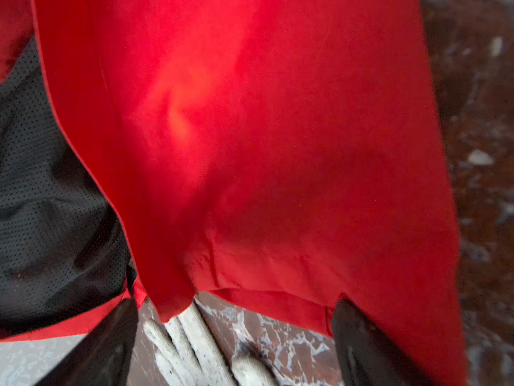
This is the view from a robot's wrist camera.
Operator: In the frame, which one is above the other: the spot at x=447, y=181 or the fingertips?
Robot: The spot at x=447, y=181
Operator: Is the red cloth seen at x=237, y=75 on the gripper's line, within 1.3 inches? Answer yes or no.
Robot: No
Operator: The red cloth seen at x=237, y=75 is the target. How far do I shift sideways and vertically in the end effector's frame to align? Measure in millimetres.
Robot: Right by 3 millimetres, up by 76 millimetres
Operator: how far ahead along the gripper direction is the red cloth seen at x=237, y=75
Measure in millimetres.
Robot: 37 millimetres
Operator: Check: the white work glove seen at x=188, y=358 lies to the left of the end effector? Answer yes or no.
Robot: Yes
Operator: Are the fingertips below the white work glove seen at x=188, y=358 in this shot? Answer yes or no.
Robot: No
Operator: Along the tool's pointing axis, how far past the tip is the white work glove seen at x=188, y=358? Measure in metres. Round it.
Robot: 0.05 metres
